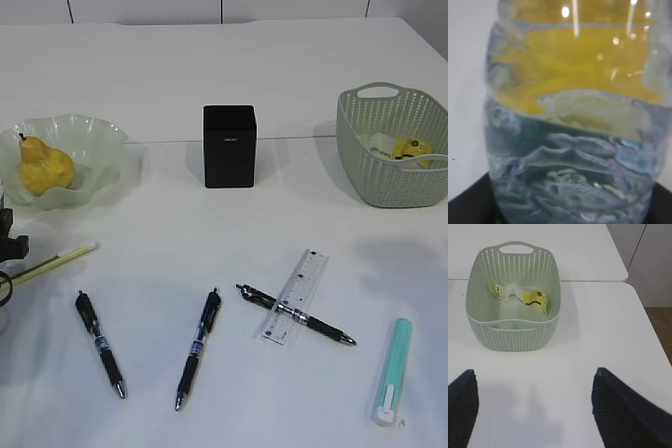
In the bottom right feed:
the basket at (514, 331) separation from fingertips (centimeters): 23.0
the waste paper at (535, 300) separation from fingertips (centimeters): 36.4
